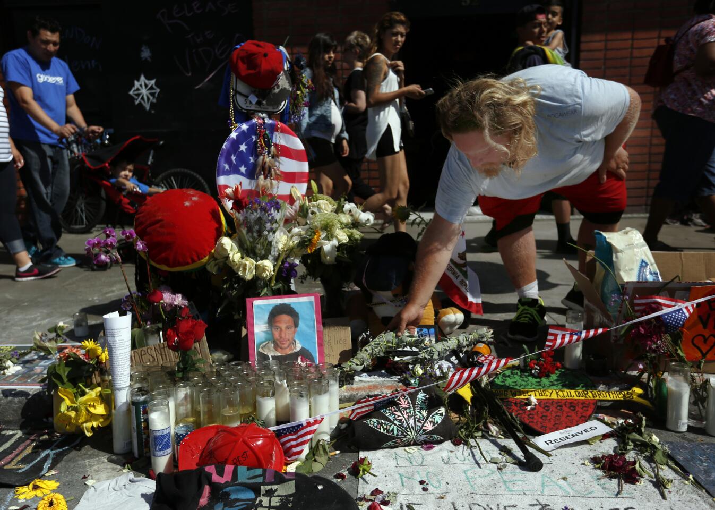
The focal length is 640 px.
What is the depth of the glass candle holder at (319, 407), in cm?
267.2
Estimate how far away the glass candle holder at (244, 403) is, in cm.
269.5
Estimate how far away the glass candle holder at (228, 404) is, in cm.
260.5
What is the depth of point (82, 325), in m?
3.79
